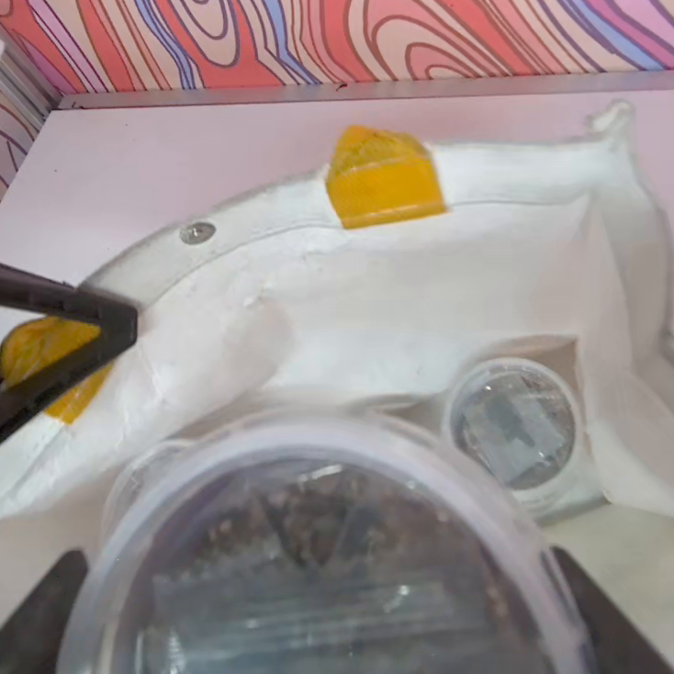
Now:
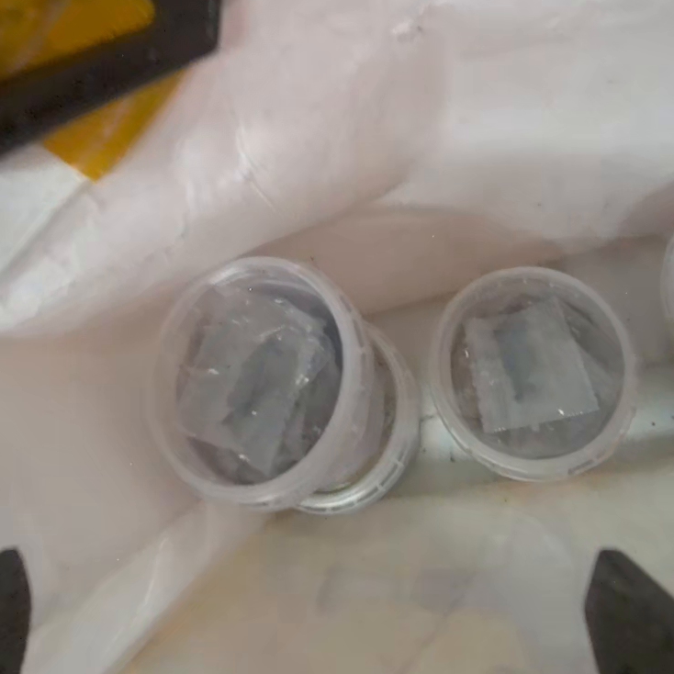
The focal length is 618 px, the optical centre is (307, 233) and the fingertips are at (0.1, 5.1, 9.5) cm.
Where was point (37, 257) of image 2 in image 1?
[36, 471]
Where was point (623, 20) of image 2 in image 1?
[375, 279]
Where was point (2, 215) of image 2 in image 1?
[18, 452]
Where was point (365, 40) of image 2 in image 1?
[227, 312]
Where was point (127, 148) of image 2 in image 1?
[88, 401]
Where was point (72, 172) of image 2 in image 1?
[56, 422]
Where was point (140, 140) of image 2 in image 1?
[95, 395]
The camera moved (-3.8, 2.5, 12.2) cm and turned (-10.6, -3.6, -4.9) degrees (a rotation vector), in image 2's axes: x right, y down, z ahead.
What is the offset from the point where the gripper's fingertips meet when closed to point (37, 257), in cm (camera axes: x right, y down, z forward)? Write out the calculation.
Match in image 1: (36, 471)
Lens distortion: small, but non-square pixels can throw off triangulation
Estimated depth: about 14.2 cm
Right of the camera = (x - centre x) * depth / focal length = (37 - 307) * 14.2 / 618 = -6.2 cm
Down from the camera = (y - centre y) * depth / focal length = (257 - 233) * 14.2 / 618 = 0.6 cm
Offset = (right, down, depth) - fingertips = (-6.2, 0.6, 14.2) - (0.1, 5.1, 9.5) = (-6.3, -4.5, 4.7) cm
If I closed now, would that point be between the fingertips? no
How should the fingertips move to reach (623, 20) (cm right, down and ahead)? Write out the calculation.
Match in image 1: (375, 279)
Lens distortion: small
Corrected for the turn = (375, 279) rotated by (10.6, 3.6, 4.9) degrees = (416, 172)
Shift in x = 416 - 623 = -207 px
Pixels from centre = 416 - 307 = 109 px
Depth = (focal length * move right - pixels from centre * move ahead) / shift = (618 * (-3.8) - 109 * 12.2) / (-207) = (-2348.4 - 1329.8) / (-207) = -3678.2 / (-207) = 17.8 cm
Right of the camera: about 9.1 cm
Down from the camera: about -5.7 cm
Offset = (right, down, depth) - fingertips = (9.1, -5.7, 17.8) - (0.1, 5.1, 9.5) = (9.0, -10.8, 8.3) cm
If I closed now, would that point be between the fingertips? no
